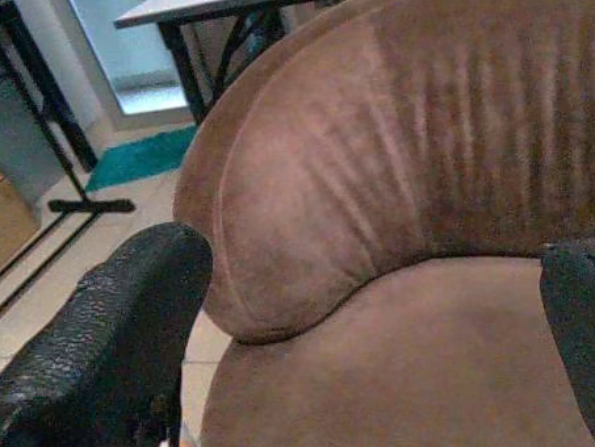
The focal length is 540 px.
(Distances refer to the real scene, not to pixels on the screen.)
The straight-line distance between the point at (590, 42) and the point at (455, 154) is 19 centimeters.
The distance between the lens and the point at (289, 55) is 65 centimeters.
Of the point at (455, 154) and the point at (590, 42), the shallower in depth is the point at (590, 42).
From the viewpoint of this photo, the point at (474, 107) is 62 centimeters away.
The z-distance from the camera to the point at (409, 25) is 63 centimeters.
